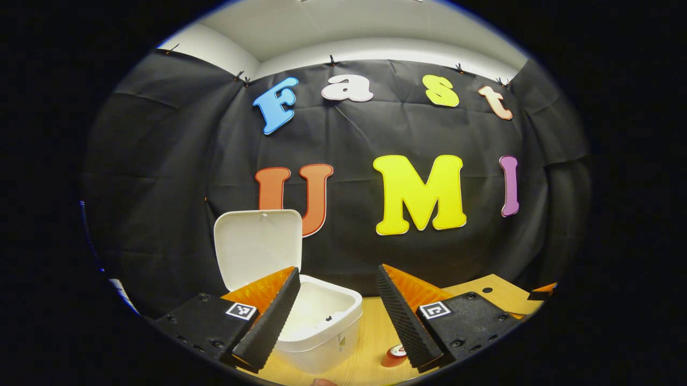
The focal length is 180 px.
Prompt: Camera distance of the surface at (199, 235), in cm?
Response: 50.9 centimeters

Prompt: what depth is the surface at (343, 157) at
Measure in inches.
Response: 22.8 inches

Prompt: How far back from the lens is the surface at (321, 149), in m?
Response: 0.593 meters

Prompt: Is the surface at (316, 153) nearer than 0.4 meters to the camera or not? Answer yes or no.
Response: no

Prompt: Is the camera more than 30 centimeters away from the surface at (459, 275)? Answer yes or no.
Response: yes

